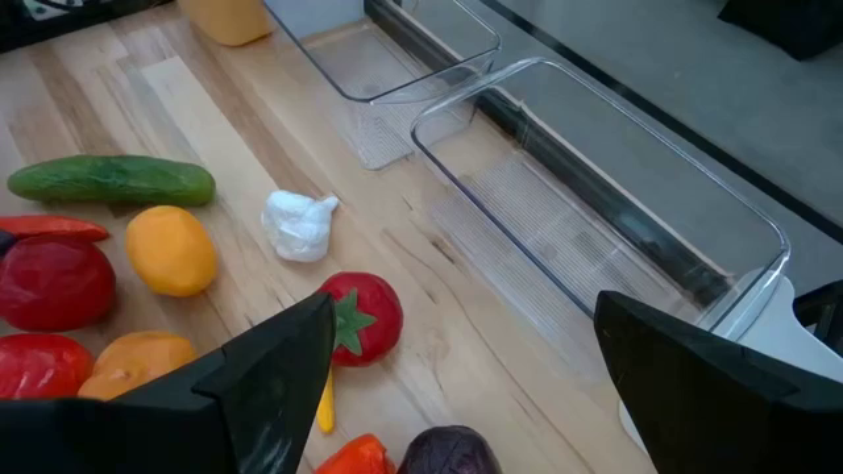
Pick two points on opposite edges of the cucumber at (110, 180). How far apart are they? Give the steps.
Actual span ≈ 3.8 cm
Endpoints: (110, 202), (112, 157)
Apparent span = √((112 − 110)² + (202 − 157)²) = 45 px
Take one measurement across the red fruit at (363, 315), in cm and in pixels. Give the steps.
Actual span ≈ 6.1 cm
Endpoints: (355, 272), (372, 363)
Apparent span = √((372 − 355)² + (363 − 272)²) = 93 px
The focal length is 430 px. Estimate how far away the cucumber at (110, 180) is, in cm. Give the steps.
Depth = focal length × actual span / apparent span = 430 × 3.8 / 45 = 36.3 cm
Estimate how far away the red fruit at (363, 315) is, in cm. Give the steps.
Depth = focal length × actual span / apparent span = 430 × 6.1 / 93 = 28.2 cm
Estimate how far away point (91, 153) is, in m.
0.410
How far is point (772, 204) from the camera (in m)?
1.531
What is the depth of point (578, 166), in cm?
41.0
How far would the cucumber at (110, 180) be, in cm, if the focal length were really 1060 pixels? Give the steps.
Depth = focal length × actual span / apparent span = 1060 × 3.8 / 45 = 89.5 cm
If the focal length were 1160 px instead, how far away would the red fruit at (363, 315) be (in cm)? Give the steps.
Depth = focal length × actual span / apparent span = 1160 × 6.1 / 93 = 76.1 cm
